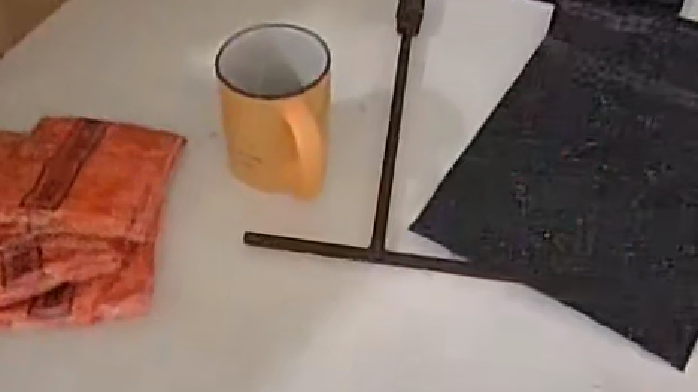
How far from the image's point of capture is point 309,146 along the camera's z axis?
1.853ft

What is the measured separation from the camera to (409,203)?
0.606 m

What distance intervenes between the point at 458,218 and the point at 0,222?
309mm

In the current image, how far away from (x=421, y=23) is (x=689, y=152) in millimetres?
246

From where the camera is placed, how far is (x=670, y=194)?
0.600m

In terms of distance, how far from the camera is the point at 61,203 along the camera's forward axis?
1.820ft

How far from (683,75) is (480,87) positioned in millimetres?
157

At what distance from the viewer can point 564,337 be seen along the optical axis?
0.545m

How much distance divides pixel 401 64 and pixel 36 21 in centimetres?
34.0

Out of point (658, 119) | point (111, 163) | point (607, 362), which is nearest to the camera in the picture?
point (607, 362)

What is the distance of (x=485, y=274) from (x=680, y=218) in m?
0.135

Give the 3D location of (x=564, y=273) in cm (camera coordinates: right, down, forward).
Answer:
(13.8, 4.9, 56.7)

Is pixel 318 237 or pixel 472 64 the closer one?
pixel 318 237

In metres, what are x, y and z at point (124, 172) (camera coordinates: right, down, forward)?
(-0.159, -0.017, 0.585)

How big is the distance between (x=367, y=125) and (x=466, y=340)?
18.9cm

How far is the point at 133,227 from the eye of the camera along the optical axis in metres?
0.555

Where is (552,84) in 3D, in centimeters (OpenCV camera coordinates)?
(15.9, -8.9, 67.8)

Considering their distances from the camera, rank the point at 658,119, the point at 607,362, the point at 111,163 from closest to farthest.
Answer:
the point at 607,362 → the point at 111,163 → the point at 658,119

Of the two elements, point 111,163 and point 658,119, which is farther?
point 658,119

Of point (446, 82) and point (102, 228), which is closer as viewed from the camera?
point (102, 228)

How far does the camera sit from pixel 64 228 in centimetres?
54.5

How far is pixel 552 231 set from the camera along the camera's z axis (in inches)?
23.15

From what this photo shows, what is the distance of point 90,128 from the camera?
626 millimetres
